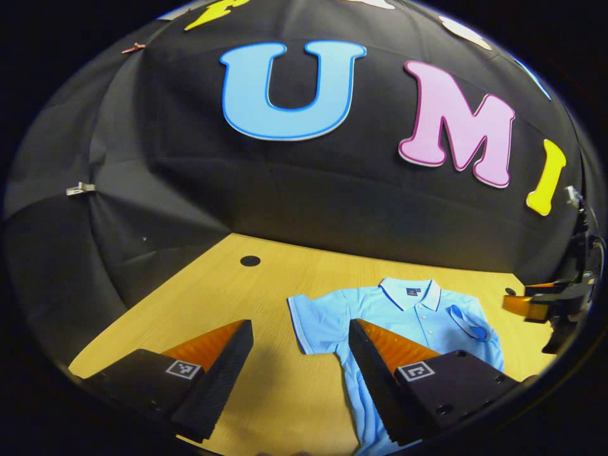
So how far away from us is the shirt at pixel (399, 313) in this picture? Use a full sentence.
From the viewpoint of this photo, the shirt at pixel (399, 313) is 0.368 m away.

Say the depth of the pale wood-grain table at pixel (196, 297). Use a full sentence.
From where the picture was taken, the pale wood-grain table at pixel (196, 297) is about 0.339 m away.

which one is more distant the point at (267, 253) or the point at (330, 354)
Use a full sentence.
Measured from the camera, the farther of the point at (267, 253) and the point at (330, 354) is the point at (267, 253).

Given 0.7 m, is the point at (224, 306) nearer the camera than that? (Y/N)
Y

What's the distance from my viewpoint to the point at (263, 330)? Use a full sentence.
From the viewpoint of this photo, the point at (263, 330) is 0.299 m away.

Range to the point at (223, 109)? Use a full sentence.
The camera is separated from the point at (223, 109) by 0.365 m.

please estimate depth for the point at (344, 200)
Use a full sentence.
The camera is separated from the point at (344, 200) by 0.460 m.

